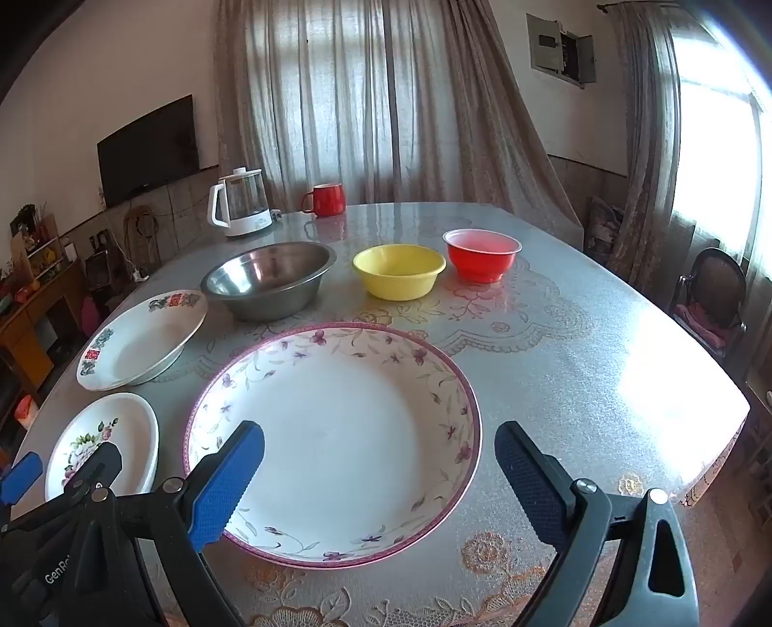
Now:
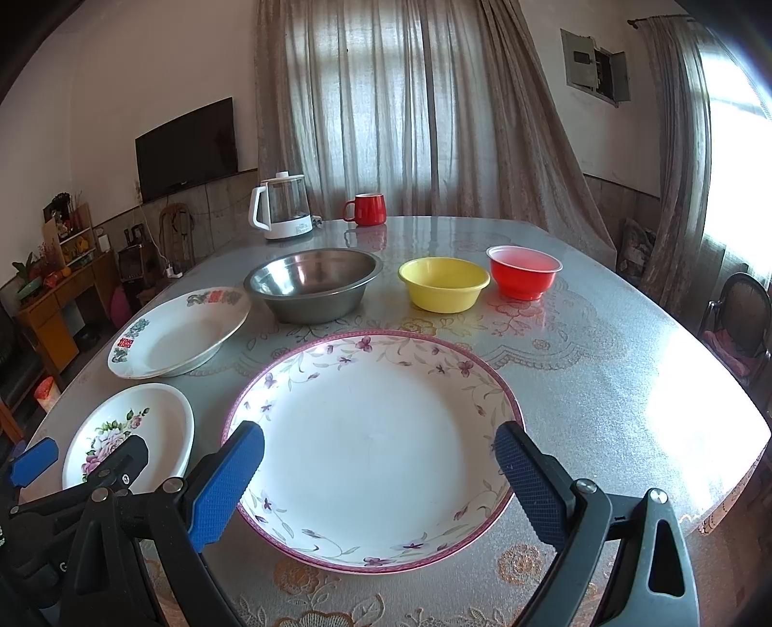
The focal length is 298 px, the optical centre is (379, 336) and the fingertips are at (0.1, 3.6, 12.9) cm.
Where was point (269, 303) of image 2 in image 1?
[226, 303]
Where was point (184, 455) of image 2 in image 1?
[150, 461]
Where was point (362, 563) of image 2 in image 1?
[322, 558]
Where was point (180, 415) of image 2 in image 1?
[146, 423]
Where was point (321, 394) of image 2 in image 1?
[278, 391]
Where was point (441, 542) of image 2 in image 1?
[399, 534]
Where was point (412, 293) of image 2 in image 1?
[367, 283]
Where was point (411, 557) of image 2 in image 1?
[371, 550]
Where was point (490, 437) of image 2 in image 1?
[446, 425]
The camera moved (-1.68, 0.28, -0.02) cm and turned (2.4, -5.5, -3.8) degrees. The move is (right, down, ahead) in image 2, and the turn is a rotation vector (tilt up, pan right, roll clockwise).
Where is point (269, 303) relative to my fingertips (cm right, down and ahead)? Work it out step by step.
In image 1: (226, 303)
Lens distortion: too large to triangulate
Estimated depth ≈ 31.5 cm
Right of the camera ≈ -12.3 cm
Down from the camera ≈ -3.7 cm
From the fingertips = (right, down, depth) - fingertips = (-12.3, -3.7, 31.5) - (0.1, 3.6, 12.9) = (-12.4, -7.3, 18.6) cm
Between the fingers? no
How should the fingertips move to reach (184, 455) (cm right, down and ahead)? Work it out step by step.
In image 1: (150, 461)
Lens distortion: too large to triangulate
Estimated depth ≈ 15.4 cm
Right of the camera ≈ -12.9 cm
Down from the camera ≈ 7.8 cm
From the fingertips = (right, down, depth) - fingertips = (-12.9, 7.8, 15.4) - (0.1, 3.6, 12.9) = (-13.0, 4.2, 2.5) cm
Between the fingers? no
